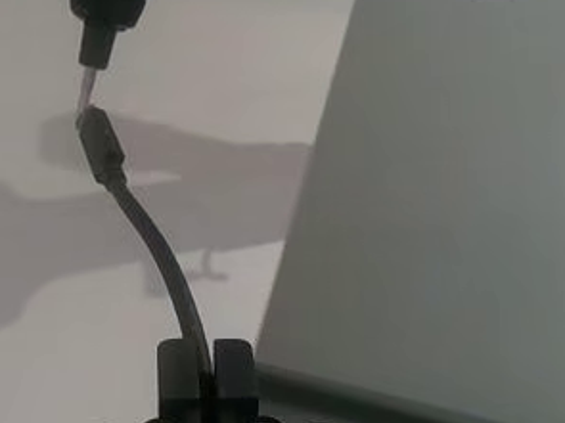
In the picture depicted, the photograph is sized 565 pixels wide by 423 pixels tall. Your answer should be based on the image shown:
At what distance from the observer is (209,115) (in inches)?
18.68

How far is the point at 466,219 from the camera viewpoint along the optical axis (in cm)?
88.9

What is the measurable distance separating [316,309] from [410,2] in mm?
399

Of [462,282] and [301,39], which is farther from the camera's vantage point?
[462,282]

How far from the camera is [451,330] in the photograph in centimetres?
96.9

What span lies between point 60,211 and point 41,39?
22.3 cm

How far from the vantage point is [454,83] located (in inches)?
32.08

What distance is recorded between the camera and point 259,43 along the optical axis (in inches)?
22.43

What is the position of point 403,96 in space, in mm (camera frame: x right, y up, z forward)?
(124, 119, 831)

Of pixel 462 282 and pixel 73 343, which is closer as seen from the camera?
pixel 73 343

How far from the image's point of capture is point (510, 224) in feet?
2.89

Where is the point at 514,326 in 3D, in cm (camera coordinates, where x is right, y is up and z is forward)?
(27.8, -14.1, 94.8)

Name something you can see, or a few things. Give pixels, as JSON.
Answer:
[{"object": "cable", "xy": [154, 249]}]

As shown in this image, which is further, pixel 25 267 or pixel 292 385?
pixel 292 385

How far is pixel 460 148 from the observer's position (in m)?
0.85

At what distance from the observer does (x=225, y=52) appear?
55.2 centimetres

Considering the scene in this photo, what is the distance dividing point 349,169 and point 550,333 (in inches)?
12.60

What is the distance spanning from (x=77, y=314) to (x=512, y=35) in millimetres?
596
